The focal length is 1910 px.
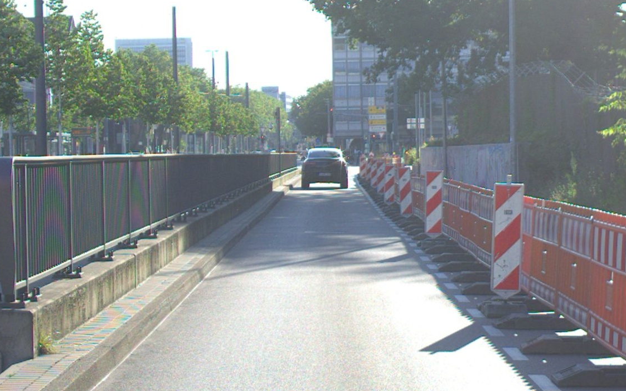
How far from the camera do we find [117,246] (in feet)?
59.6

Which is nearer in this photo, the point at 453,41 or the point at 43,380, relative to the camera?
the point at 43,380

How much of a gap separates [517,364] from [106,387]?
3445mm

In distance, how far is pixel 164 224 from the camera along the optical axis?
23.1m

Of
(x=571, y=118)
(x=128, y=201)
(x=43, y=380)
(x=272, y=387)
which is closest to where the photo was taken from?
(x=43, y=380)

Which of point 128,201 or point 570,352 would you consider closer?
point 570,352

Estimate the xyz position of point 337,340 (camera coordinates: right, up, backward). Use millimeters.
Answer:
(204, -1199, -15939)

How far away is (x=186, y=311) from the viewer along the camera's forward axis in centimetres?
1842

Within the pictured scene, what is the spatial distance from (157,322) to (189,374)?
8.02ft

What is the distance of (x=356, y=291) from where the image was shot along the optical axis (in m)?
21.6

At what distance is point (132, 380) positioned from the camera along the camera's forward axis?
1287cm

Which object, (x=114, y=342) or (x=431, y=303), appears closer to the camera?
(x=114, y=342)

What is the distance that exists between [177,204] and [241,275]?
1.49 metres

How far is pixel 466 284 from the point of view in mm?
22724

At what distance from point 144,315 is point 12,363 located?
3.62 metres

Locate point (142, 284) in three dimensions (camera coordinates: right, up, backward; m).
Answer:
(-1.65, -0.86, -18.63)

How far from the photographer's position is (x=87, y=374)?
479 inches

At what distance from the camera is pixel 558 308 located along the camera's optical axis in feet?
62.8

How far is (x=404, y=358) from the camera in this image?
47.6 feet

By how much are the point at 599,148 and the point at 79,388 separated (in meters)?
36.0

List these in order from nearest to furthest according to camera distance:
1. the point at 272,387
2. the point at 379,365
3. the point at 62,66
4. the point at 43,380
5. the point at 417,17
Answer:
the point at 43,380 < the point at 272,387 < the point at 379,365 < the point at 62,66 < the point at 417,17

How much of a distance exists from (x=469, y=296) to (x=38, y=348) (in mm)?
8869

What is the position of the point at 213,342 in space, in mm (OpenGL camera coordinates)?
(-815, -1198, -15681)
